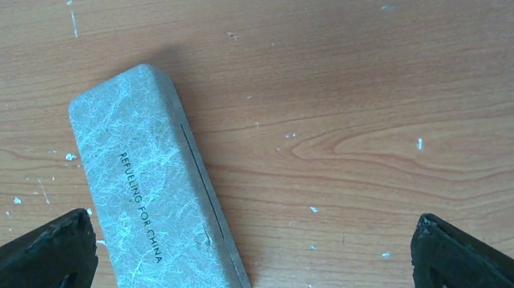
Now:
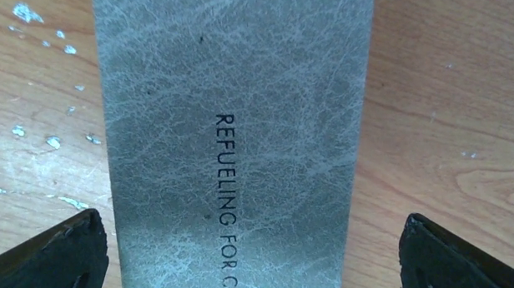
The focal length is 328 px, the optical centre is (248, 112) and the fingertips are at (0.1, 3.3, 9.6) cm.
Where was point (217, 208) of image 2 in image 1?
[132, 195]
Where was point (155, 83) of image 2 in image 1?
[97, 152]
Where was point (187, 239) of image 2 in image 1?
[125, 215]
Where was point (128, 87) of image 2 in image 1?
[89, 157]
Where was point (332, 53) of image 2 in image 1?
[150, 114]
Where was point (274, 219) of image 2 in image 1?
[156, 191]
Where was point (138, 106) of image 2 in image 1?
[93, 163]
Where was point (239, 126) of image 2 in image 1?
[129, 156]
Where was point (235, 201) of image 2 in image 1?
[138, 189]
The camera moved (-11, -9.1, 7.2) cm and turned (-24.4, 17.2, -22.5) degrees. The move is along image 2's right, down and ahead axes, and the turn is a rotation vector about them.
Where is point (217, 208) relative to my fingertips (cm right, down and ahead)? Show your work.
Match in image 1: (132, 195)
Lens distortion: small
Without the rotation = (132, 195) rotated by (24.4, -17.2, 22.5) degrees = (3, -26)
Disparity in y = -26 − 208 = -234 px
Pixels from centre = -26 − 112 = -138 px
Depth = (focal length × move down − pixels from centre × move ahead) ÷ disparity = (328 × (-9.1) − (-138) × 7.2) ÷ (-234) = (-2984.8 − (-993.6)) ÷ (-234) = -1991.2 ÷ (-234) = 8.5 cm
Right of the camera = (x − centre x) × depth ÷ focal length = (217 − 248) × 8.5 ÷ 328 = -0.8 cm
Down from the camera = (y − centre y) × depth ÷ focal length = (208 − 112) × 8.5 ÷ 328 = 2.5 cm
From the fingertips = (right, down, depth) − fingertips = (-0.8, 2.5, 8.5) − (0.1, 3.3, 9.6) = (-0.9, -0.8, -1.1) cm
Would closing now pinch that exact spot? maybe
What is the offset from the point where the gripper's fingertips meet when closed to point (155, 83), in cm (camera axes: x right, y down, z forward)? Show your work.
Match in image 1: (97, 152)
Lens distortion: small
Without the rotation = (97, 152) rotated by (24.4, -17.2, 22.5) degrees = (-41, -104)
Disparity in x = -41 − 155 = -196 px
Pixels from centre = -41 − 248 = -289 px
Depth = (focal length × move right − pixels from centre × move ahead) ÷ disparity = (328 × (-11) − (-289) × 7.2) ÷ (-196) = (-3608 − (-2080.8)) ÷ (-196) = -1527.2 ÷ (-196) = 7.8 cm
Right of the camera = (x − centre x) × depth ÷ focal length = (155 − 248) × 7.8 ÷ 328 = -2.2 cm
Down from the camera = (y − centre y) × depth ÷ focal length = (83 − 112) × 7.8 ÷ 328 = -0.7 cm
From the fingertips = (right, down, depth) − fingertips = (-2.2, -0.7, 7.8) − (0.1, 3.3, 9.6) = (-2.3, -4.0, -1.8) cm
Would closing now pinch that exact spot? no
